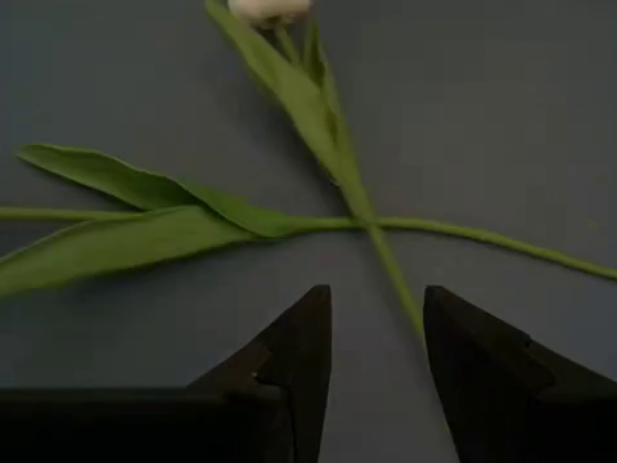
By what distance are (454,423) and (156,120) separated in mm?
149

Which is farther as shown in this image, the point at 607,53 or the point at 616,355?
the point at 607,53

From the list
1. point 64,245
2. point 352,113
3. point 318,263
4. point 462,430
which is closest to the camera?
point 462,430

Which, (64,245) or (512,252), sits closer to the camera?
(64,245)

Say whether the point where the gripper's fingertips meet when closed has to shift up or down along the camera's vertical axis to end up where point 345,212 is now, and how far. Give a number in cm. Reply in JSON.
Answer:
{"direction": "up", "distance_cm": 2.8}

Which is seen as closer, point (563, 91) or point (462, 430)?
point (462, 430)

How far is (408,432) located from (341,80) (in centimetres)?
15.1

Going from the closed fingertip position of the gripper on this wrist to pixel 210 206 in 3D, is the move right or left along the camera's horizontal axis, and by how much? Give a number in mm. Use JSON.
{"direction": "left", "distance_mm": 54}

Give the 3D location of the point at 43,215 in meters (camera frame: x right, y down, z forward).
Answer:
(-0.087, -0.005, 0.144)

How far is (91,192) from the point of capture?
15.6 centimetres

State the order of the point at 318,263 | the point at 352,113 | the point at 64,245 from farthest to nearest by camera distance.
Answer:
the point at 352,113 → the point at 318,263 → the point at 64,245

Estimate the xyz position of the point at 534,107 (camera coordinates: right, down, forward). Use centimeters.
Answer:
(11.7, -6.5, 20.7)

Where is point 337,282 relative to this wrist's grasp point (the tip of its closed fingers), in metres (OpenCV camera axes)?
(-0.008, 0.000, 0.055)

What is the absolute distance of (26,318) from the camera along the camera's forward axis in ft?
0.47

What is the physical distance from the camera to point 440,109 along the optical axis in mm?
195

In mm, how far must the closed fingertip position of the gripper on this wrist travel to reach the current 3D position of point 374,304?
57

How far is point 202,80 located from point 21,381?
4.94 inches

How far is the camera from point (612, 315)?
0.597 ft

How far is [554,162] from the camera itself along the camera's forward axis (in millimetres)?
200

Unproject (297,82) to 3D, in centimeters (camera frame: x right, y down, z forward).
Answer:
(-0.4, -5.7, 16.1)

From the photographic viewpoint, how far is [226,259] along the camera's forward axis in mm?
158

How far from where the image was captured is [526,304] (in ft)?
0.58

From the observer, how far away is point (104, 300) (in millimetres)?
147

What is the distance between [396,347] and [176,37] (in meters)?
0.16

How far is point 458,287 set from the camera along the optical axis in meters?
0.17

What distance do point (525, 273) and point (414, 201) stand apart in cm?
6.0

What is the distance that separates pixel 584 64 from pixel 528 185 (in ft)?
0.30
